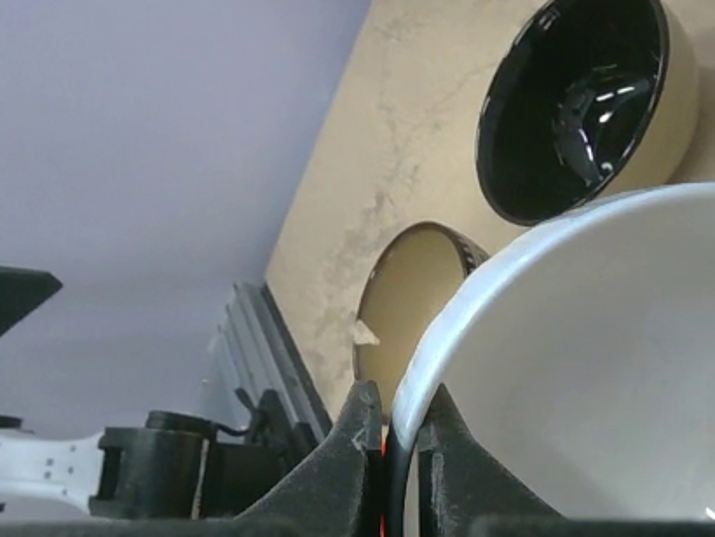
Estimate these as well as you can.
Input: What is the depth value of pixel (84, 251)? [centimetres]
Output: 72.6
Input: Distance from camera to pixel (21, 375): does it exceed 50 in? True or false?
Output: False
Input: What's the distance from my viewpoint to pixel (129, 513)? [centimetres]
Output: 49.3
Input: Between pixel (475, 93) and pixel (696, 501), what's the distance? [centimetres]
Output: 36.7
